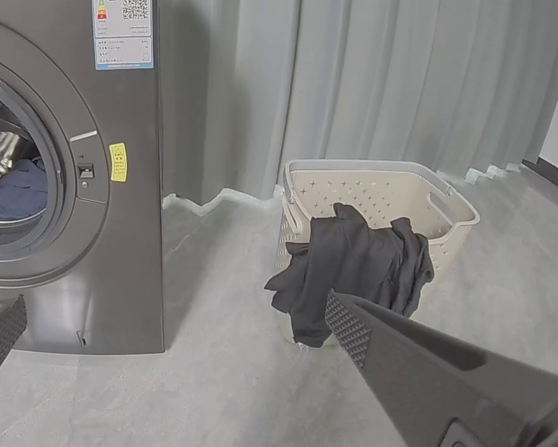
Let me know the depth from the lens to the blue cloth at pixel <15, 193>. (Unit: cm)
Roughly 49.8 cm from the viewpoint.
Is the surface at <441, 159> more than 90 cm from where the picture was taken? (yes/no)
Yes.
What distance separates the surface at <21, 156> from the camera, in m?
I'd say 0.564 m.
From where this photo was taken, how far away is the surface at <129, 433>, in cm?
Approximately 52.8 cm.
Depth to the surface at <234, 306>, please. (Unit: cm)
83.3 cm, roughly.
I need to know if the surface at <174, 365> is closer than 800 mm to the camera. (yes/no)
Yes.
